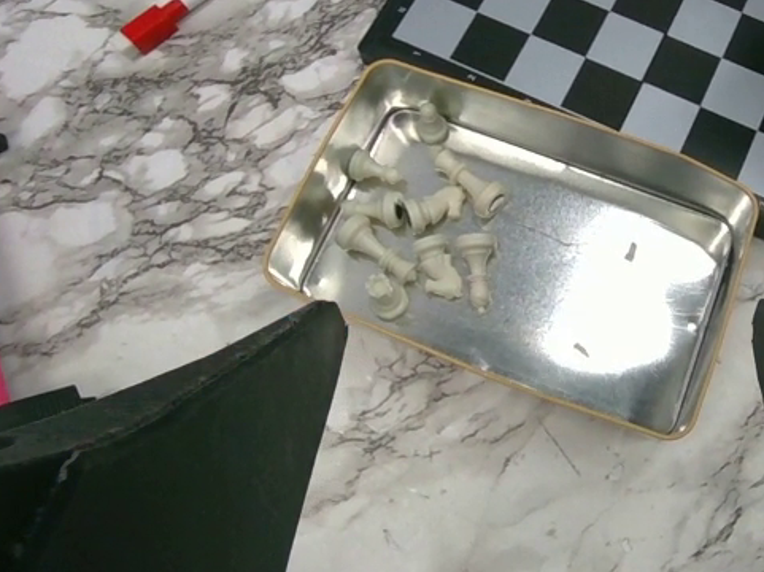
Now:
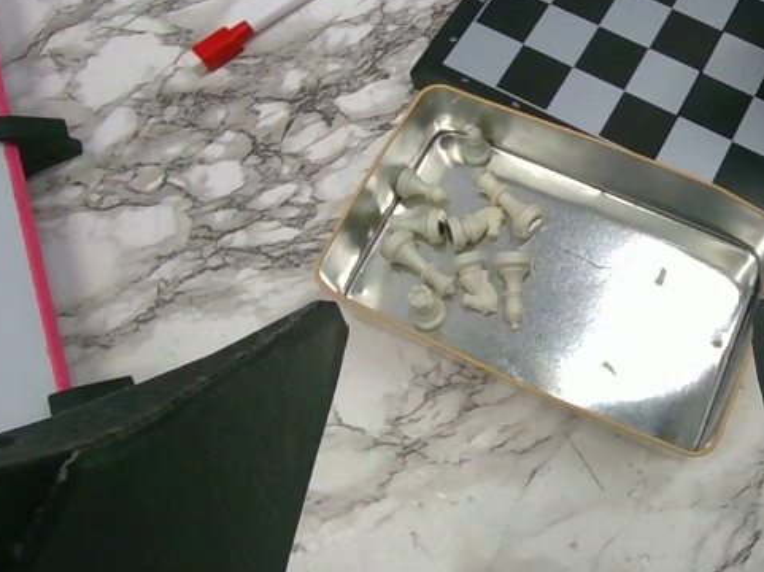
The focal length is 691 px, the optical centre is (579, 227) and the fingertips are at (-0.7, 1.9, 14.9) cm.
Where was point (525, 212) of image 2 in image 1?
[486, 190]
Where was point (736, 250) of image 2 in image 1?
[708, 220]
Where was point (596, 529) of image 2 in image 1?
[574, 515]
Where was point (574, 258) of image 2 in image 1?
[540, 236]
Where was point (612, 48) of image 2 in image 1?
[571, 12]
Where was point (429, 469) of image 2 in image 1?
[399, 463]
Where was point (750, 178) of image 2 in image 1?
[720, 145]
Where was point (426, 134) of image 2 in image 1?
[377, 112]
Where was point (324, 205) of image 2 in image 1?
[274, 193]
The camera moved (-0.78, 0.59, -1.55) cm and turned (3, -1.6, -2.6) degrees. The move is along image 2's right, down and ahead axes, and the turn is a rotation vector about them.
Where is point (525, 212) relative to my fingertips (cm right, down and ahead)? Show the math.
Same point in image 1: (486, 190)
Lens distortion: small
Without the rotation = (486, 190) rotated by (-3, 1.6, 2.6) degrees = (507, 223)
Disparity in x = 507 − 525 = -18 px
Pixels from centre = 507 − 579 = -72 px
Depth = (focal length × move right − pixels from centre × move ahead) ÷ disparity = (691 × (-0.78) − (-72) × (-1.55)) ÷ (-18) = (-538.98 − 111.6) ÷ (-18) = -650.58 ÷ (-18) = 36.1 cm
Right of the camera = (x − centre x) × depth ÷ focal length = (525 − 579) × 36.1 ÷ 691 = -2.8 cm
Down from the camera = (y − centre y) × depth ÷ focal length = (212 − 227) × 36.1 ÷ 691 = -0.8 cm
From the fingertips = (right, down, depth) − fingertips = (-2.8, -0.8, 36.1) − (-0.7, 1.9, 14.9) = (-2.1, -2.7, 21.2) cm
Between the fingers? no
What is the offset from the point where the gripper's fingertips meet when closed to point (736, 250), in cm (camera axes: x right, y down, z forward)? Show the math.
Same point in image 1: (708, 220)
Lens distortion: small
Without the rotation = (708, 220) rotated by (-3, 1.6, 2.6) degrees = (728, 263)
Disparity in y = 263 − 250 = 13 px
Pixels from centre = 263 − 227 = 36 px
Depth = (focal length × move down − pixels from centre × move ahead) ÷ disparity = (691 × 0.59 − 36 × (-1.55)) ÷ 13 = (407.69 − (-55.8)) ÷ 13 = 463.49 ÷ 13 = 35.7 cm
Right of the camera = (x − centre x) × depth ÷ focal length = (736 − 579) × 35.7 ÷ 691 = 8.1 cm
Down from the camera = (y − centre y) × depth ÷ focal length = (250 − 227) × 35.7 ÷ 691 = 1.2 cm
From the fingertips = (right, down, depth) − fingertips = (8.1, 1.2, 35.7) − (-0.7, 1.9, 14.9) = (8.8, -0.7, 20.8) cm
Between the fingers? no
